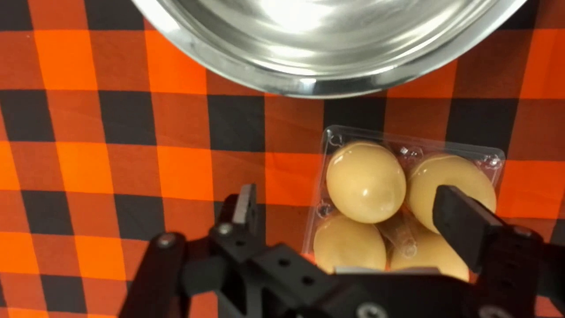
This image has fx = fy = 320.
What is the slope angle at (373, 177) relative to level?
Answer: ~28°
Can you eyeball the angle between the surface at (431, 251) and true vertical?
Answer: ~40°
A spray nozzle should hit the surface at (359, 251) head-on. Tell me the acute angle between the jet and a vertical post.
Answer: ~42°
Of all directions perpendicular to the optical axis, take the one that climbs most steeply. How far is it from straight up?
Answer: ~72°
